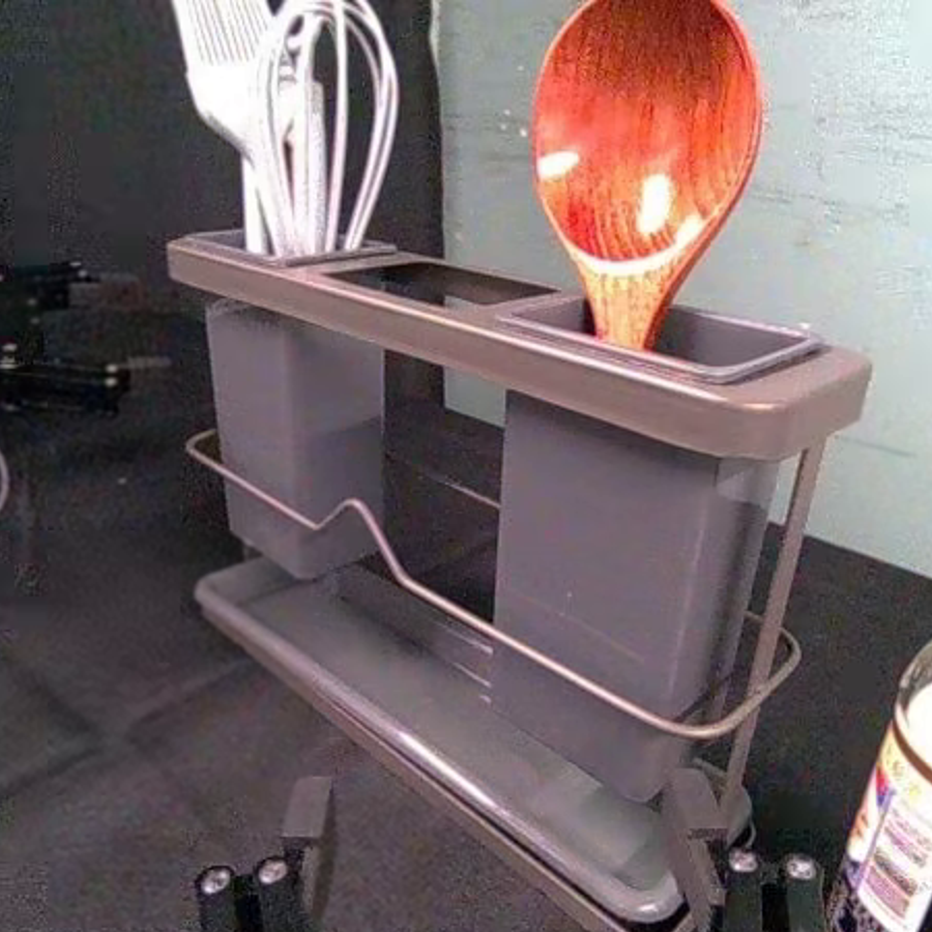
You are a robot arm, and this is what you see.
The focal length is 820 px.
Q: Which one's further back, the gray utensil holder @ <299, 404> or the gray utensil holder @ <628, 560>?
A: the gray utensil holder @ <299, 404>
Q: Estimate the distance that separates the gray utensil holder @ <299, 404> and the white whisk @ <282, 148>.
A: 8.8 cm
